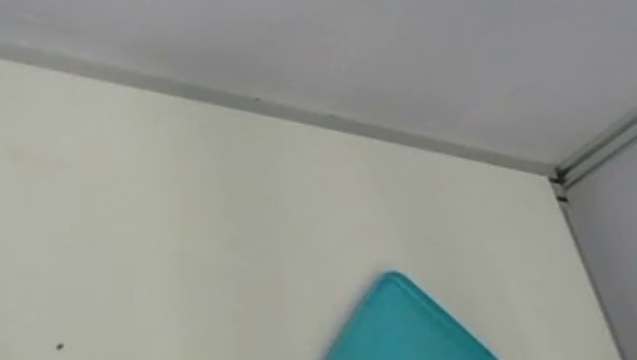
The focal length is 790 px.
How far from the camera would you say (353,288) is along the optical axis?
713mm

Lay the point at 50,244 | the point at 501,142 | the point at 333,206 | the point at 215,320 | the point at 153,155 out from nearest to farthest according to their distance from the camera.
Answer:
the point at 50,244 < the point at 215,320 < the point at 153,155 < the point at 333,206 < the point at 501,142

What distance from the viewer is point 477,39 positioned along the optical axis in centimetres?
80.3

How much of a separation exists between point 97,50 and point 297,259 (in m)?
0.241

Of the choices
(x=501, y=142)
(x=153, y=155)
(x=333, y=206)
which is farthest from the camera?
(x=501, y=142)

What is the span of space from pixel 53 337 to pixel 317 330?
0.218m

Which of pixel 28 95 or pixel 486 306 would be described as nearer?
pixel 28 95

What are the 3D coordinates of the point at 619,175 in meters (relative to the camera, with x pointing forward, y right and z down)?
(1.024, 0.403, -0.007)

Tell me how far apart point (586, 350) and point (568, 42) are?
0.342 metres

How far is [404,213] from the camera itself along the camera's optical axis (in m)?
0.812

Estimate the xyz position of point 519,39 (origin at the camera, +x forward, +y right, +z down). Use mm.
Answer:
(818, 209, -144)

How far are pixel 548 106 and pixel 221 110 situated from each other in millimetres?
413

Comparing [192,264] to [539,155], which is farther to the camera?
[539,155]

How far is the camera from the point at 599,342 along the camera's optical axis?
2.891 ft

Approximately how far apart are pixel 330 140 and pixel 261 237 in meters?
0.163

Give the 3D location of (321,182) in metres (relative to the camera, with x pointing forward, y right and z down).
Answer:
(0.766, 0.004, 0.004)

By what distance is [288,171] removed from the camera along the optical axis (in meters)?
0.751

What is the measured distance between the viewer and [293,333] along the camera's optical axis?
0.645 metres

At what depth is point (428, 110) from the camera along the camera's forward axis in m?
0.885

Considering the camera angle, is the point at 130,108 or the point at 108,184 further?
the point at 130,108

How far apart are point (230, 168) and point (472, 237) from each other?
11.60 inches

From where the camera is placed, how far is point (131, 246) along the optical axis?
23.95 inches

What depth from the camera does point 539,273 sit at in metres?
0.891
